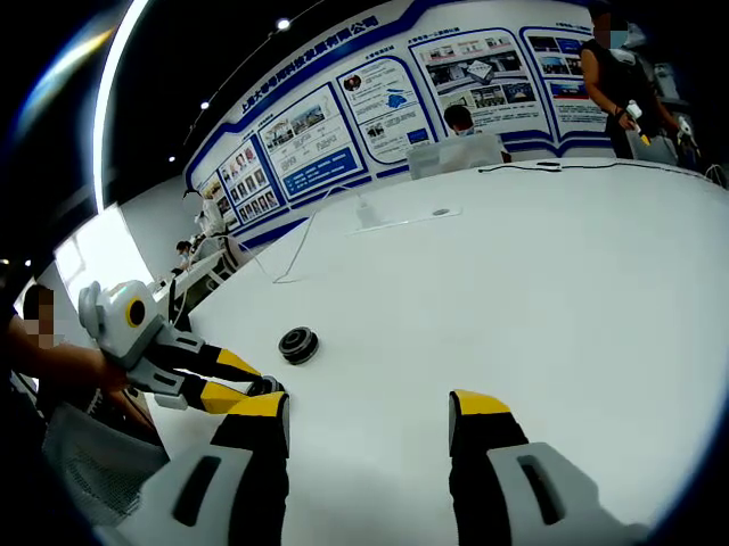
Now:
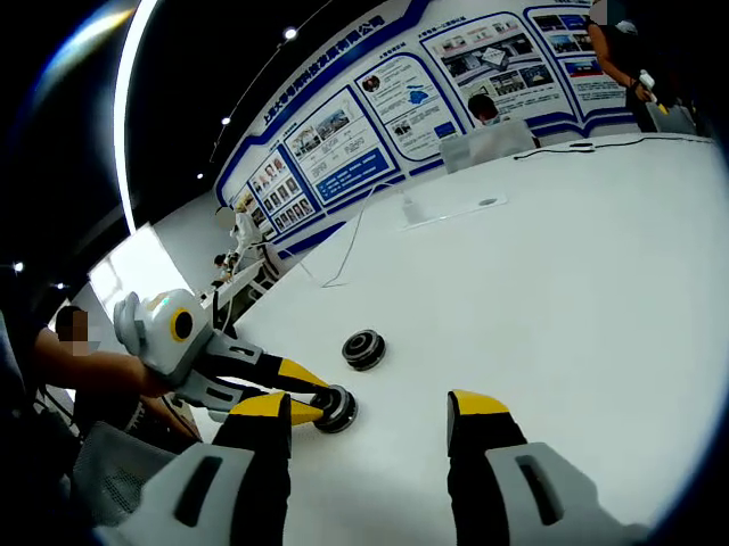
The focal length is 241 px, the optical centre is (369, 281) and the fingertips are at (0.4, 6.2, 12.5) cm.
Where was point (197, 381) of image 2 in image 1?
[146, 367]
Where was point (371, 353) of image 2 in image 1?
[304, 348]
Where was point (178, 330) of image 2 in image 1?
[132, 317]
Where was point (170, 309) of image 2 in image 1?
[126, 298]
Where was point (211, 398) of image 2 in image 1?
[157, 383]
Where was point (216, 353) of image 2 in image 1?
[165, 343]
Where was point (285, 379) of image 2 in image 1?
[222, 367]
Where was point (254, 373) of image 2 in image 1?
[197, 362]
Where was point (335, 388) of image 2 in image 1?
[267, 379]
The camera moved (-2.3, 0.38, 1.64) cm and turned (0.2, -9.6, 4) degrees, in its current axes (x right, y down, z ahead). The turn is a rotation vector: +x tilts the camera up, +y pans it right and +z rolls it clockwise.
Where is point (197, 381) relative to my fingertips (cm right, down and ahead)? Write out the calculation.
Match in image 1: (146, 367)
Lens distortion: too large to triangulate
Estimated depth ≈ 15.3 cm
Right of the camera ≈ -14.6 cm
Down from the camera ≈ 8.5 cm
Offset = (right, down, depth) - fingertips = (-14.6, 8.5, 15.3) - (0.4, 6.2, 12.5) = (-15.0, 2.3, 2.8) cm
Between the fingers? no
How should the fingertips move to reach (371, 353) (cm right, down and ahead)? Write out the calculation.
Match in image 1: (304, 348)
Lens distortion: too large to triangulate
Estimated depth ≈ 22.0 cm
Right of the camera ≈ 0.3 cm
Down from the camera ≈ 6.7 cm
Offset = (right, down, depth) - fingertips = (0.3, 6.7, 22.0) - (0.4, 6.2, 12.5) = (-0.1, 0.5, 9.5) cm
Between the fingers? no
